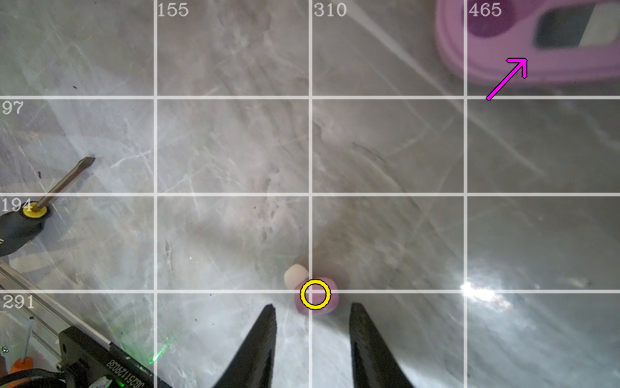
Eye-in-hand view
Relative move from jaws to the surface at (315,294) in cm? right 0.4 cm, then up 0.7 cm, then forward 0.5 cm
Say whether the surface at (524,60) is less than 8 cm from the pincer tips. no
